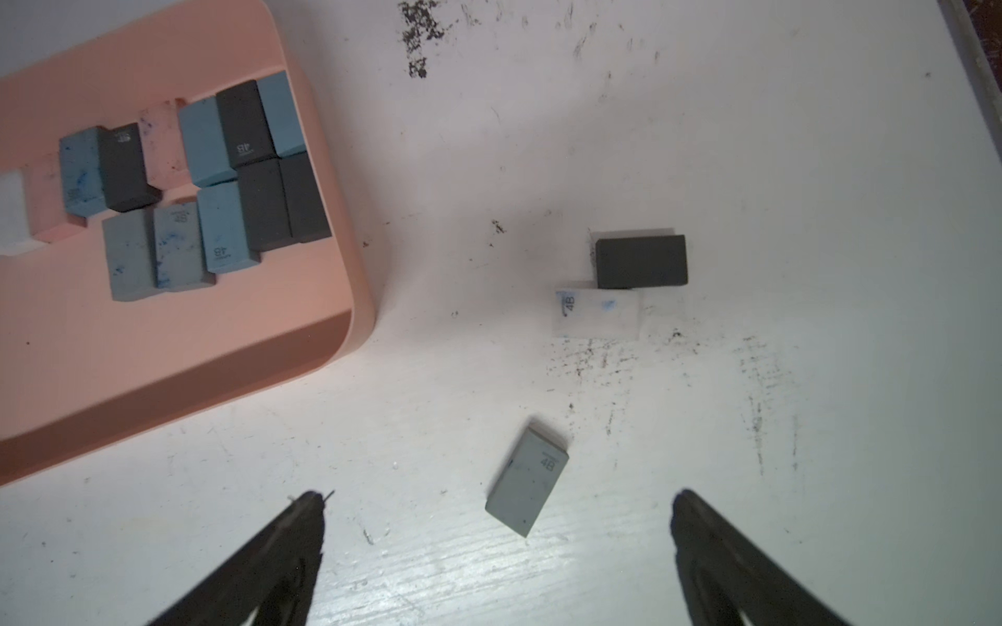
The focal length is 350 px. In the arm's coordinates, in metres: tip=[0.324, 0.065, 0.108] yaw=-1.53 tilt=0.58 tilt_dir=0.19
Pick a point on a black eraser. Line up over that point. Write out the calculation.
Black eraser: pixel (634, 262)
Going straight down, the gripper lands at: (516, 430)
Gap right in the picture ~ 0.062 m
Gap up in the picture ~ 0.085 m
Picture right, in the arm's axes = (cos(yaw), sin(yaw)) = (cos(-1.53), sin(-1.53)) = (0.041, -0.999)
Picture up, in the arm's axes = (-sin(yaw), cos(yaw)) = (0.999, 0.041)
Move = gap right * picture right + gap up * picture up = 0.062 * (0.041, -0.999) + 0.085 * (0.999, 0.041) = (0.087, -0.058) m
Goal = tip + move = (0.324, 0.065) + (0.087, -0.058) = (0.411, 0.007) m
Length of the move = sqrt(0.087**2 + (-0.058)**2) = 0.105 m
Lined up before the move (within 0.02 m)? 0.105 >= 0.02, so no
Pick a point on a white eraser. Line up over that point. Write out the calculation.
White eraser: pixel (596, 314)
Going straight down, the gripper lands at: (516, 430)
Gap right in the picture ~ 0.042 m
Gap up in the picture ~ 0.058 m
Picture right, in the arm's axes = (cos(yaw), sin(yaw)) = (cos(-1.53), sin(-1.53)) = (0.041, -0.999)
Picture up, in the arm's axes = (-sin(yaw), cos(yaw)) = (0.999, 0.041)
Move = gap right * picture right + gap up * picture up = 0.042 * (0.041, -0.999) + 0.058 * (0.999, 0.041) = (0.060, -0.040) m
Goal = tip + move = (0.324, 0.065) + (0.060, -0.040) = (0.384, 0.025) m
Length of the move = sqrt(0.060**2 + (-0.040)**2) = 0.072 m
Lined up before the move (within 0.02 m)? 0.072 >= 0.02, so no
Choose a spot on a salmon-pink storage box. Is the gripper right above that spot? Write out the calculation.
Salmon-pink storage box: pixel (99, 376)
Going straight down, the gripper lands at: (516, 430)
Gap right in the picture ~ -0.244 m
Gap up in the picture ~ 0.025 m
Picture right, in the arm's axes = (cos(yaw), sin(yaw)) = (cos(-1.53), sin(-1.53)) = (0.041, -0.999)
Picture up, in the arm's axes = (-sin(yaw), cos(yaw)) = (0.999, 0.041)
Move = gap right * picture right + gap up * picture up = -0.244 * (0.041, -0.999) + 0.025 * (0.999, 0.041) = (0.015, 0.245) m
Goal = tip + move = (0.324, 0.065) + (0.015, 0.245) = (0.339, 0.310) m
Length of the move = sqrt(0.015**2 + 0.245**2) = 0.245 m
Lined up (within 0.02 m)? 0.245 >= 0.02, so no
